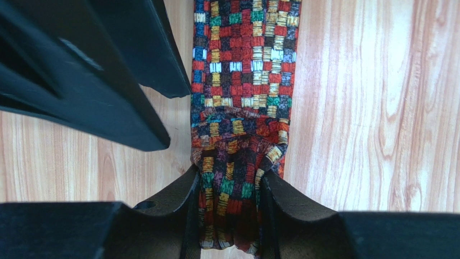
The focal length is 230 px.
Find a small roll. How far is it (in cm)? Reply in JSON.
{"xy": [238, 140], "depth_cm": 13.9}
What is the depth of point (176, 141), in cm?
16.3
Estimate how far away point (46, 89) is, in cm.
6.8
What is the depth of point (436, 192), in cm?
14.5
